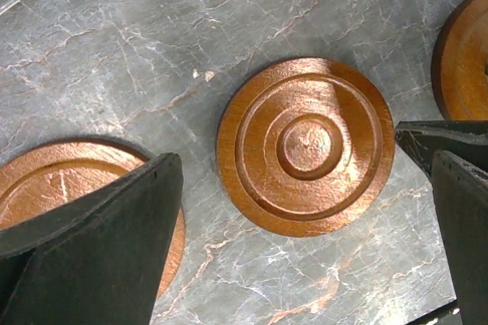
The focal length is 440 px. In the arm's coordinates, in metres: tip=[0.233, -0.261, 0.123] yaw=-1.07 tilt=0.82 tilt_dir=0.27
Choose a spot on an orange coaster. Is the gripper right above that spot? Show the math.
Orange coaster: at (62, 170)
Spot straight below the gripper: (261, 125)
Offset right in the picture ≈ -0.106 m
Offset up in the picture ≈ -0.021 m
Picture right, in the arm's axes = (cos(yaw), sin(yaw)) = (cos(-1.07), sin(-1.07)) = (0.480, -0.877)
Picture up, in the arm's axes = (-sin(yaw), cos(yaw)) = (0.877, 0.480)
Move = offset right × picture right + offset up × picture up = -0.106 × (0.480, -0.877) + (-0.021) × (0.877, 0.480) = (-0.069, 0.083) m
Goal = tip + move = (0.233, -0.261) + (-0.069, 0.083) = (0.164, -0.178) m
Distance to move = √((-0.069)² + 0.083²) = 0.108 m
Lined up (within 0.02 m)? 0.108 ≥ 0.02, so no
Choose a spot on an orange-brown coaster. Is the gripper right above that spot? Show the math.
Orange-brown coaster: at (304, 131)
Spot straight below the gripper: (261, 125)
Offset right in the picture ≈ 0.026 m
Offset up in the picture ≈ -0.005 m
Picture right, in the arm's axes = (cos(yaw), sin(yaw)) = (cos(-1.07), sin(-1.07)) = (0.480, -0.877)
Picture up, in the arm's axes = (-sin(yaw), cos(yaw)) = (0.877, 0.480)
Move = offset right × picture right + offset up × picture up = 0.026 × (0.480, -0.877) + (-0.005) × (0.877, 0.480) = (0.008, -0.025) m
Goal = tip + move = (0.233, -0.261) + (0.008, -0.025) = (0.241, -0.286) m
Distance to move = √(0.008² + (-0.025)²) = 0.026 m
Lined up (within 0.02 m)? 0.026 ≥ 0.02, so no
